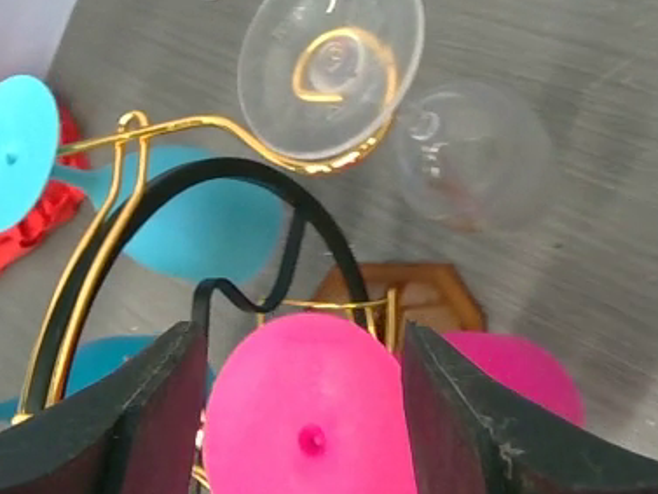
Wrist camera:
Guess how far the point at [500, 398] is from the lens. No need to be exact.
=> 99 millimeters
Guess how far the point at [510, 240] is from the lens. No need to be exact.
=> 449 millimeters
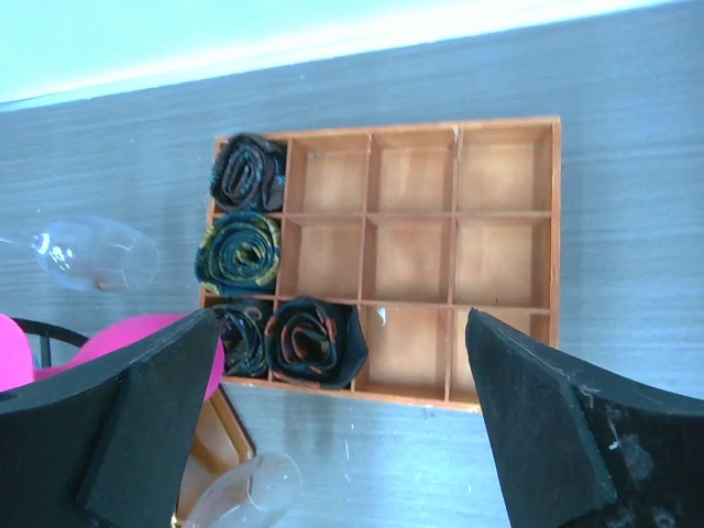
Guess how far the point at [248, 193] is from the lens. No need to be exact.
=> 436 millimeters
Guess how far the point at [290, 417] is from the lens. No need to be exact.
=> 460 millimeters
